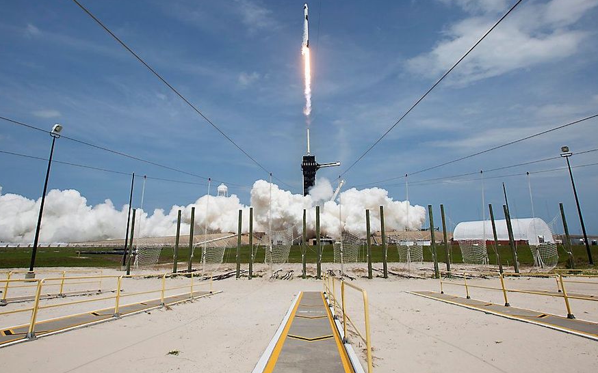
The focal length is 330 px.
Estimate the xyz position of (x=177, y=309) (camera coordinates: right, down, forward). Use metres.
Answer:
(-5.05, 5.11, 13.39)

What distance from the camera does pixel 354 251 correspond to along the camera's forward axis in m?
45.5

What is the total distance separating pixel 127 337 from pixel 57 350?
66.1 inches

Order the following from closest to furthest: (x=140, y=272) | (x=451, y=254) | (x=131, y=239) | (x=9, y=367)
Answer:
(x=9, y=367)
(x=131, y=239)
(x=140, y=272)
(x=451, y=254)

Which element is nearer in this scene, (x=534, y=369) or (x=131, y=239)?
(x=534, y=369)

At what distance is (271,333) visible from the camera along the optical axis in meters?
9.25

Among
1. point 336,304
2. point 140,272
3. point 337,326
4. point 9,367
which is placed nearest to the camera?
point 9,367

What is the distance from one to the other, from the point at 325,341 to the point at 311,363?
5.89ft

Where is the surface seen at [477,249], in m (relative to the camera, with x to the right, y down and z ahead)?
(24.03, 8.55, 45.03)

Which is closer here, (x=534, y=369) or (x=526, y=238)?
(x=534, y=369)

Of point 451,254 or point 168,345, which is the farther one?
point 451,254

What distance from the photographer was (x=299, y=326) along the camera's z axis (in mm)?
9891

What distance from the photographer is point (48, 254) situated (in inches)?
2678

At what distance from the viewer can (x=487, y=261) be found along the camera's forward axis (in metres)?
42.4

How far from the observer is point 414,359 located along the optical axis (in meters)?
7.06

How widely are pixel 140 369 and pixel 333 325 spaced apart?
18.6 feet

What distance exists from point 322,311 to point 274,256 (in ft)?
91.3

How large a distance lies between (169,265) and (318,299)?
113ft

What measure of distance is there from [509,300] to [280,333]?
12.7 m

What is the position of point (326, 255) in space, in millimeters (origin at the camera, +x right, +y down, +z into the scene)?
(5318, 14041, 66297)

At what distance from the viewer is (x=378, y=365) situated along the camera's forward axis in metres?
6.66

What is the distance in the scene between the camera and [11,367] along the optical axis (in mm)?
5994

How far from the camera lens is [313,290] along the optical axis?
2095cm
